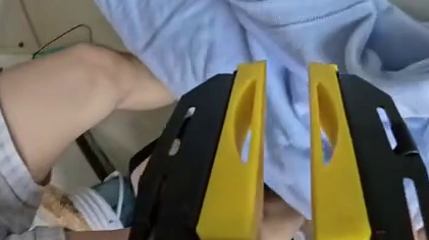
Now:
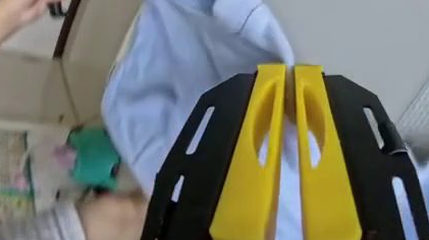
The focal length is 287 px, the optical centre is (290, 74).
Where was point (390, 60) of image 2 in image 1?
out of view
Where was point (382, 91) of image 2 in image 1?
out of view
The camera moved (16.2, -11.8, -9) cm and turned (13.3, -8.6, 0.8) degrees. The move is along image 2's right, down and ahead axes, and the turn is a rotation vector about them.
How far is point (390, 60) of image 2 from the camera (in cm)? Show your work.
Same point in image 1: out of view, so can't triangulate
Depth ≈ 29.8 cm
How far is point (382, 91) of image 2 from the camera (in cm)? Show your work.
Same point in image 1: out of view, so can't triangulate
Depth ≈ 30.1 cm
